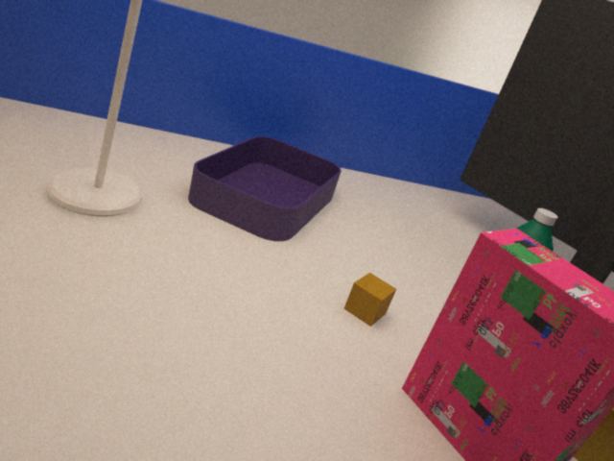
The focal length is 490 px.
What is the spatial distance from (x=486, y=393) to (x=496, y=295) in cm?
9.6

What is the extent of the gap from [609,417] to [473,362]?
0.157 m

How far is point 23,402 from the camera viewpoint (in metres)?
0.416

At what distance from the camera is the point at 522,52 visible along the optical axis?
892 millimetres

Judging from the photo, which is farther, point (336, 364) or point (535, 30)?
point (535, 30)

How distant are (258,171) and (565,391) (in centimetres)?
70.0

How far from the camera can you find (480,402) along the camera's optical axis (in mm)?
473

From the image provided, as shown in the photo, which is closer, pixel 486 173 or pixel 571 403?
pixel 571 403

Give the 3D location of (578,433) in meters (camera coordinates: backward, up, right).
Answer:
(-0.407, -0.168, 0.224)

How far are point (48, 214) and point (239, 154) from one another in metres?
0.372

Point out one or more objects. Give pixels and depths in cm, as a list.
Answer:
- block [369, 299]: 63.2 cm
- bin [266, 181]: 95.0 cm

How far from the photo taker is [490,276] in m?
0.455

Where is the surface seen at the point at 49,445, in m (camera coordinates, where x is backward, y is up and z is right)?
(-0.391, -0.171, -0.205)

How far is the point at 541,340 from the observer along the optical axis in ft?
1.377

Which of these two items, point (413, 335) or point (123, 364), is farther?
point (413, 335)

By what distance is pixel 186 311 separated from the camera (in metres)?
0.571

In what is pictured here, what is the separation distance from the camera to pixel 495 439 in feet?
1.517

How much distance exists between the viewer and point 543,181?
34.80 inches
